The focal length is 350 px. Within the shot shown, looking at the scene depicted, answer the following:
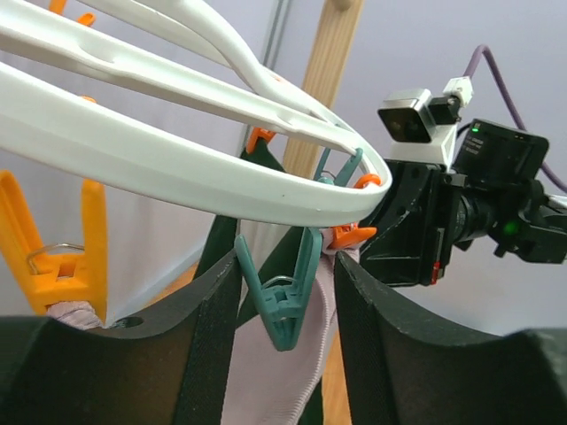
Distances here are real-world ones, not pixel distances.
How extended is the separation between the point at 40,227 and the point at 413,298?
0.809 metres

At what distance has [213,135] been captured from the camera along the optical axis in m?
0.712

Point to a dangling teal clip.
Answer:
(285,301)

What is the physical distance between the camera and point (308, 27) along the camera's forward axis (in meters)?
0.756

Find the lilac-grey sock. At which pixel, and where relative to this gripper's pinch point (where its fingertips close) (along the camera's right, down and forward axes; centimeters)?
(275, 381), offset (-0.8, 8.3, 6.6)

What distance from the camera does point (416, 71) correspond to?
72.6 centimetres

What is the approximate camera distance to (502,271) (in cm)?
81.3

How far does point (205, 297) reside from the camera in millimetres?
94

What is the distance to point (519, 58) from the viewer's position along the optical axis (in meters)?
0.674

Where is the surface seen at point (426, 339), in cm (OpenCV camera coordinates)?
(2.3, 2.1, 5.8)

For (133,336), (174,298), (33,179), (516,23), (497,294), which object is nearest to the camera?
(133,336)

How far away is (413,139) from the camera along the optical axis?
304mm

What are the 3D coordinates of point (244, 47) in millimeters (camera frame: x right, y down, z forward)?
(-32, -119, 245)

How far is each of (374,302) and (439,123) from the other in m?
0.246

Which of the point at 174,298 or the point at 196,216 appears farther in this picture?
the point at 196,216

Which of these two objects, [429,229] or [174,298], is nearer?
[174,298]

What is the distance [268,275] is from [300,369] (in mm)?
138

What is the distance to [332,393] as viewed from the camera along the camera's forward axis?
0.570 metres

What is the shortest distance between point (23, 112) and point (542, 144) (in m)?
0.380
